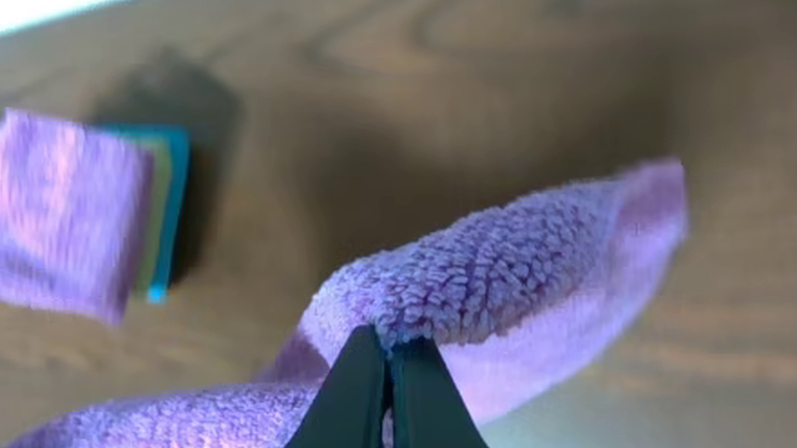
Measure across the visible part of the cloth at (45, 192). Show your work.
Real span ≈ 13.7 cm
Opposite edges: (24, 306), (60, 120)
Span in the image = √((60 − 24)² + (306 − 120)²) = 189 px
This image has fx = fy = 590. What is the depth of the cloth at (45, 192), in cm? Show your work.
Distance = focal length × real span ÷ span in the image = 590 × 13.7 ÷ 189 = 42.8 cm
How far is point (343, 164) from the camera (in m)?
0.44
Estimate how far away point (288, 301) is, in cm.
43.5
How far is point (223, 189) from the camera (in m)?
0.48
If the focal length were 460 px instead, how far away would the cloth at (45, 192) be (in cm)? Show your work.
Distance = focal length × real span ÷ span in the image = 460 × 13.7 ÷ 189 = 33.3 cm
